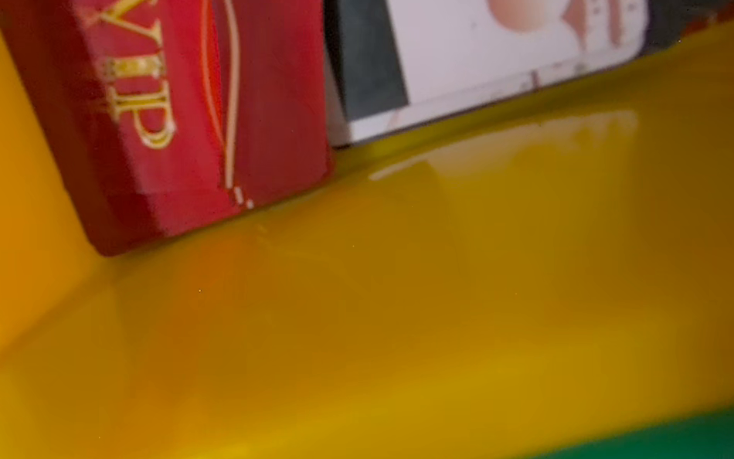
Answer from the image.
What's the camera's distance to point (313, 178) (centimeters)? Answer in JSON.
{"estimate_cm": 10.2}
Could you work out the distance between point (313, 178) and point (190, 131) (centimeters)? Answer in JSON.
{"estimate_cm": 2.5}
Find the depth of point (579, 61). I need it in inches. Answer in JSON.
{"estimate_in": 3.8}
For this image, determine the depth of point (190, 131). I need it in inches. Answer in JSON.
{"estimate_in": 3.8}
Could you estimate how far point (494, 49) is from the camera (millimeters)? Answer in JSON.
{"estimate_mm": 96}
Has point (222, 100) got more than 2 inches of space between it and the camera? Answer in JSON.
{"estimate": true}
